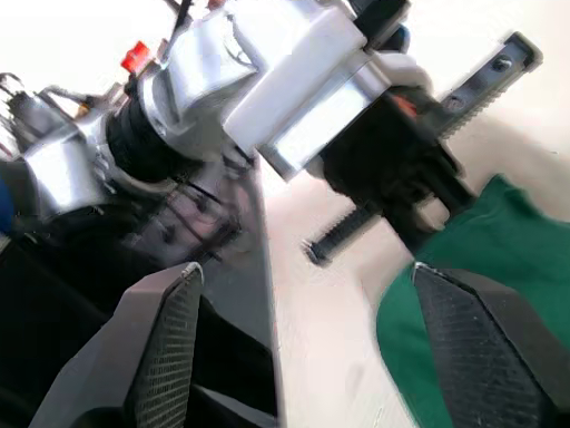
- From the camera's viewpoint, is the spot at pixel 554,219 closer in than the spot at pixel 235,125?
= No
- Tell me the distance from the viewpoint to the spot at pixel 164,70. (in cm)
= 23.5
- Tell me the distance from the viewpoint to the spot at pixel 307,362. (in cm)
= 24.9
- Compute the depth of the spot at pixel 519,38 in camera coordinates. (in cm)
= 14.5
